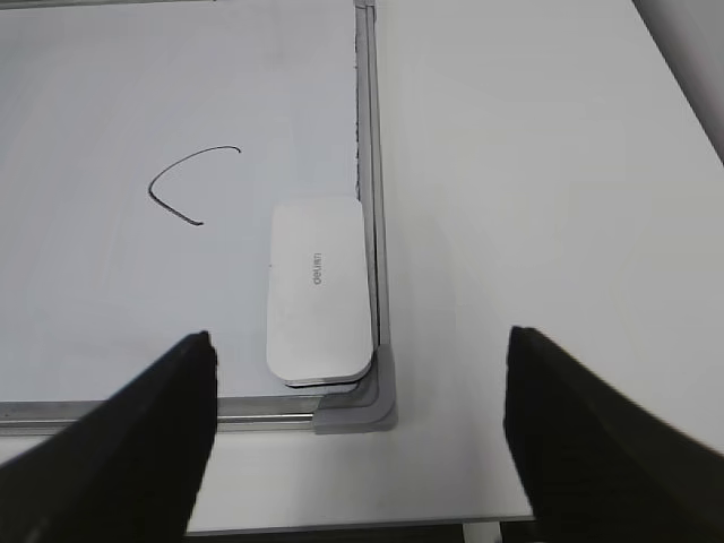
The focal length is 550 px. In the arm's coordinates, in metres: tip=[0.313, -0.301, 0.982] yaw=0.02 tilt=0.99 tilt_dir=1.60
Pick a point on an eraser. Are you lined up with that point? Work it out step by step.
Eraser: at (319, 290)
Where the gripper would land, going straight down: (358, 506)
Gap right in the picture ≈ -0.023 m
Gap up in the picture ≈ 0.118 m
Picture right, in the arm's axes = (cos(yaw), sin(yaw)) = (cos(0.02), sin(0.02)) = (1.000, 0.020)
Picture up, in the arm's axes = (-sin(yaw), cos(yaw)) = (-0.020, 1.000)
Move = gap right · picture right + gap up · picture up = -0.023 · (1.000, 0.020) + 0.118 · (-0.020, 1.000) = (-0.025, 0.118) m
Goal = tip + move = (0.313, -0.301) + (-0.025, 0.118) = (0.288, -0.183) m
Distance to move = √((-0.025)² + 0.118²) = 0.121 m
Lined up (within 0.02 m)? 0.121 ≥ 0.02, so no
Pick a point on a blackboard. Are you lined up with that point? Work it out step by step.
Blackboard: at (91, 293)
Where the gripper would land, going straight down: (358, 506)
Gap right in the picture ≈ -0.177 m
Gap up in the picture ≈ 0.135 m
Picture right, in the arm's axes = (cos(yaw), sin(yaw)) = (cos(0.02), sin(0.02)) = (1.000, 0.020)
Picture up, in the arm's axes = (-sin(yaw), cos(yaw)) = (-0.020, 1.000)
Move = gap right · picture right + gap up · picture up = -0.177 · (1.000, 0.020) + 0.135 · (-0.020, 1.000) = (-0.180, 0.131) m
Goal = tip + move = (0.313, -0.301) + (-0.180, 0.131) = (0.133, -0.170) m
Distance to move = √((-0.180)² + 0.131²) = 0.223 m
Lined up (within 0.02 m)? 0.223 ≥ 0.02, so no
